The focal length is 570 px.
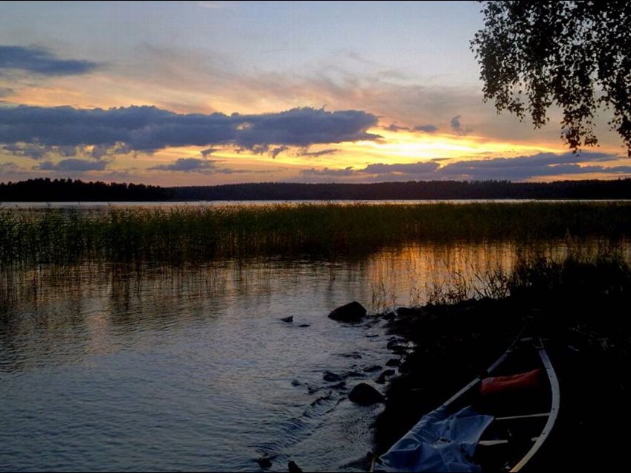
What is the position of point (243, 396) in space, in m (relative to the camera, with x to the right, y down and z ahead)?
(-1.26, 2.79, 9.94)

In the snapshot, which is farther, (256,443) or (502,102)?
(502,102)

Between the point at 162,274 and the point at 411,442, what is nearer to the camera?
the point at 411,442

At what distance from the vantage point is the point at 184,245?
2843 centimetres

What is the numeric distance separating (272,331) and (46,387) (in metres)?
5.84

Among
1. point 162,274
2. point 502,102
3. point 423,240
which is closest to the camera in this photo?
point 502,102

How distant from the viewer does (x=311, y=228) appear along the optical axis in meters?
35.5

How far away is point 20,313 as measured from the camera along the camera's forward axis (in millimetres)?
16094

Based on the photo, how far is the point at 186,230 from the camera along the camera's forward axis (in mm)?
28559

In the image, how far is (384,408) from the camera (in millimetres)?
9394

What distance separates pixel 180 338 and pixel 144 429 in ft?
17.4

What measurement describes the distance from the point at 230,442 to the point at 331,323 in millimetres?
7538

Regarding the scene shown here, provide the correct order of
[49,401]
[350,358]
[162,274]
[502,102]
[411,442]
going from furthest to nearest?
[162,274] → [502,102] → [350,358] → [49,401] → [411,442]

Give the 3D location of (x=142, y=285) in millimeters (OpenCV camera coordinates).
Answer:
(-6429, 1815, 20876)

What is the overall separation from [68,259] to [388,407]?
2022cm

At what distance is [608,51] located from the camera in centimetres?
1271

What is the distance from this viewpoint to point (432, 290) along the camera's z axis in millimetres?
19943

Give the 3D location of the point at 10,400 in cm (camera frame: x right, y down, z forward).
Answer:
(-523, 282, 948)

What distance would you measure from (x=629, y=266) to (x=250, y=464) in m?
17.4

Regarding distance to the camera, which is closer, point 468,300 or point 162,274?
point 468,300

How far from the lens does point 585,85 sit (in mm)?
13562

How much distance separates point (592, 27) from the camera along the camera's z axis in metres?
12.8

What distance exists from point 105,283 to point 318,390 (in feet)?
43.8
